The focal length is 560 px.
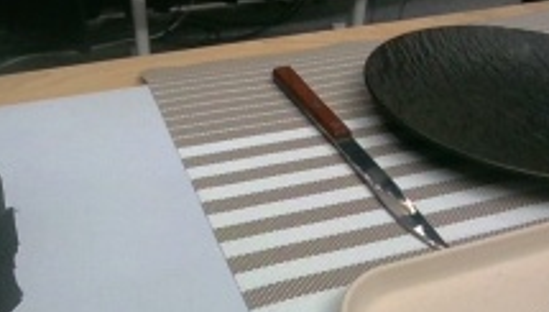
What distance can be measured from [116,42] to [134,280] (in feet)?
6.11

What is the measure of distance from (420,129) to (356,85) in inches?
3.67

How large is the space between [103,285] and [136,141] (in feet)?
0.40

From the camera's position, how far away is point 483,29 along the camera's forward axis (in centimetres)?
46.3

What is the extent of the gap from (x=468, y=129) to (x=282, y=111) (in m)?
0.12

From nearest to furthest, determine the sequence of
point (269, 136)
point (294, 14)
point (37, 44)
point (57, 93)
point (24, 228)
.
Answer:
point (24, 228), point (269, 136), point (57, 93), point (37, 44), point (294, 14)

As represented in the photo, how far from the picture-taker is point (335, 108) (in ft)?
1.29

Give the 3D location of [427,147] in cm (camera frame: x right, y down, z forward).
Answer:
(9.5, -0.5, 35.5)

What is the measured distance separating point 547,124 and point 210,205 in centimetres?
22.7

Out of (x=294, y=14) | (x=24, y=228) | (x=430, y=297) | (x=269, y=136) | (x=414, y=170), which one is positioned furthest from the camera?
(x=294, y=14)

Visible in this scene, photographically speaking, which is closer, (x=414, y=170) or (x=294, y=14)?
(x=414, y=170)

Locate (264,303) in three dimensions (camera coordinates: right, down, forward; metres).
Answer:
(-0.005, 0.066, 0.248)

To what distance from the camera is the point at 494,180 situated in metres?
0.33

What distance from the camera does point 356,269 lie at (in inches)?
10.53

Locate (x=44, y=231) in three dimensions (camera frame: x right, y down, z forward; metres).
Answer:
(-0.120, 0.039, 0.280)

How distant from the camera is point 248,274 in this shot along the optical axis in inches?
10.31

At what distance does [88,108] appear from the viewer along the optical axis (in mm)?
386

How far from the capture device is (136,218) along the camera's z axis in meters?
0.29

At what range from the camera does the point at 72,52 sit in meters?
1.82

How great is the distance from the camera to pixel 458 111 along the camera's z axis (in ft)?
1.24

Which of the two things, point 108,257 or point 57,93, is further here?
point 57,93

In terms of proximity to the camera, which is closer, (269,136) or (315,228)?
(315,228)

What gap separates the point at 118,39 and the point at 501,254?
6.373 feet
